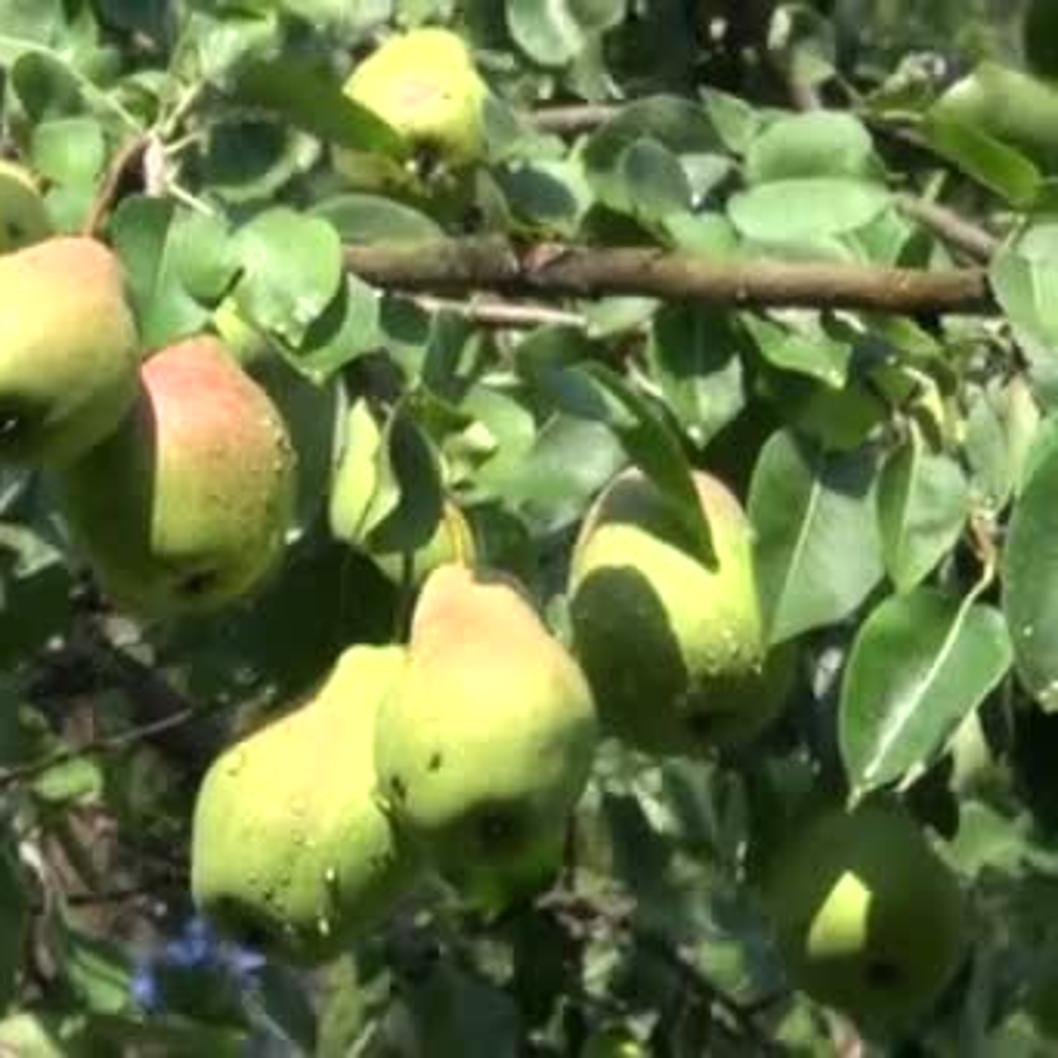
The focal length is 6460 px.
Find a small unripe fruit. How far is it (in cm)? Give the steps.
Location: (484, 737)
Edges: (471, 570), (496, 907)
Size in pixels = sqrt((496 - 471)**2 + (907 - 570)**2) = 338 px
Physical size ~ 8.2 cm
Distance from the camera = focal length * physical size / size in pixels = 6460 * 8.2 / 338 = 156.7 cm
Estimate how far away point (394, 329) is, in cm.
166.7
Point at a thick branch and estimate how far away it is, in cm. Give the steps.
Location: (663, 276)
Edges: (348, 258), (991, 301)
Size in pixels = sqrt((991 - 348)**2 + (301 - 258)**2) = 644 px
Physical size ~ 16.3 cm
Distance from the camera = focal length * physical size / size in pixels = 6460 * 16.3 / 644 = 163.5 cm
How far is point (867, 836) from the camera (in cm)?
175.7
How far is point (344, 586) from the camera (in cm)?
168.8
